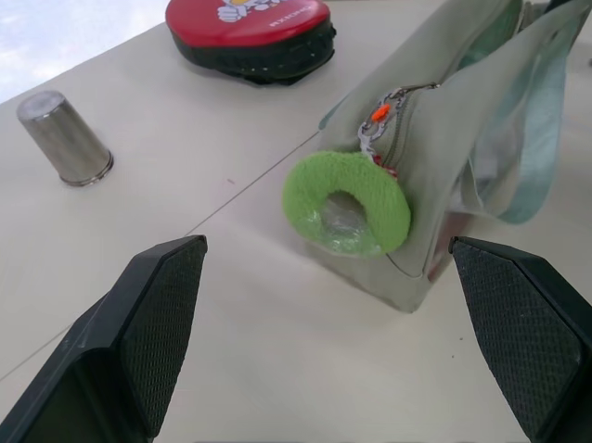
Operator: farther from camera: the spot at pixel 110,399 or the green plush keychain seen at 347,202?
A: the green plush keychain seen at 347,202
B: the spot at pixel 110,399
Robot: A
Operator: Which is closer to where the photo was taken from, the spot at pixel 76,27 or the spot at pixel 390,63?
A: the spot at pixel 76,27
B: the spot at pixel 390,63
Robot: B
Operator: How far does the camera sit from the spot at pixel 70,101?
A: 33 cm
B: 22 cm
C: 71 cm
D: 48 cm
Robot: D
Operator: Let me know the depth of the spot at pixel 301,302.
A: 28 cm
B: 20 cm
Robot: A
Operator: Calculate the distance from the spot at pixel 301,302 to the green plush keychain seen at 347,202.
A: 11 cm
B: 21 cm
Robot: A
